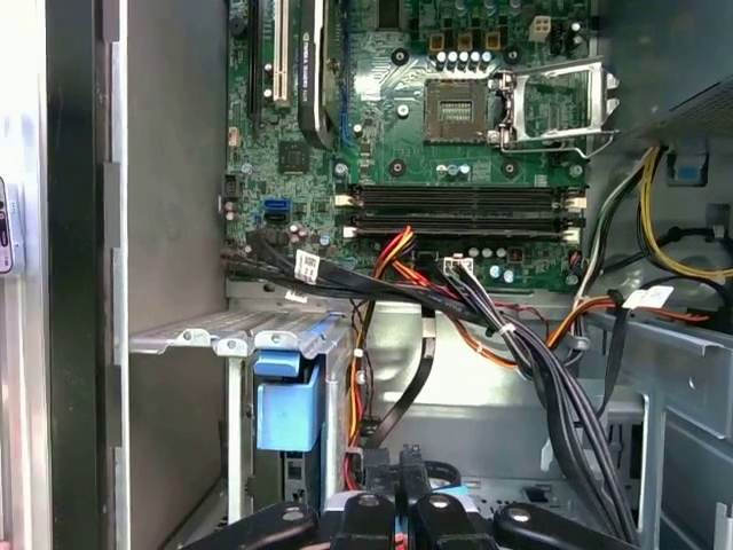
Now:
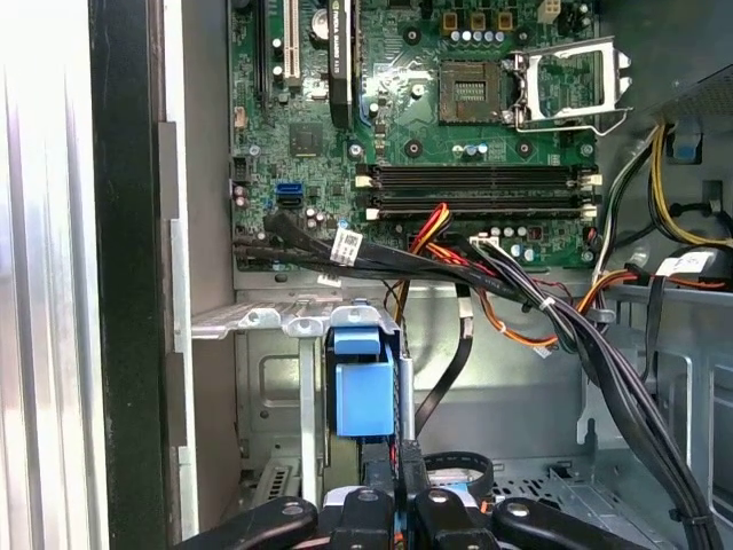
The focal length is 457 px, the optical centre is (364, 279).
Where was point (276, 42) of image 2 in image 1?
[267, 66]
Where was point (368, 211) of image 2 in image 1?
[345, 229]
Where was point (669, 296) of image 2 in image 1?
[631, 330]
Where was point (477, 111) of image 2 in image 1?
[461, 131]
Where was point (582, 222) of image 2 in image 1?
[568, 245]
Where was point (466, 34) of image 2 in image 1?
[452, 55]
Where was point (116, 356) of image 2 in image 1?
[61, 366]
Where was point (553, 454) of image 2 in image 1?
[532, 477]
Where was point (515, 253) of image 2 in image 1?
[495, 274]
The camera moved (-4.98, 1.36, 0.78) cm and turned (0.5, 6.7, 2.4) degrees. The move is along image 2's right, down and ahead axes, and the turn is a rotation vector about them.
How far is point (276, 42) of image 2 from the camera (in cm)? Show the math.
Same point in image 1: (267, 66)
Lens distortion: small
Corrected for the turn = (267, 66) rotated by (-0.5, -6.7, -2.4) degrees = (201, 69)
Shift in x = 201 - 276 = -75 px
Pixels from centre = 201 - 364 = -163 px
Depth = (focal length * move right - pixels from centre * move ahead) / shift = (457 * (-4.98) - (-163) * 0.78) / (-75) = (-2275.86 - (-127.14)) / (-75) = -2148.72 / (-75) = 28.6 cm
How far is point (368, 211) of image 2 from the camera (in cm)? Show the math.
Same point in image 1: (345, 229)
Lens distortion: small
Corrected for the turn = (345, 229) rotated by (-0.5, -6.7, -2.4) degrees = (289, 234)
Shift in x = 289 - 368 = -79 px
Pixels from centre = 289 - 364 = -75 px
Depth = (focal length * move right - pixels from centre * move ahead) / shift = (457 * (-4.98) - (-75) * 0.78) / (-79) = (-2275.86 - (-58.5)) / (-79) = -2217.36 / (-79) = 28.1 cm
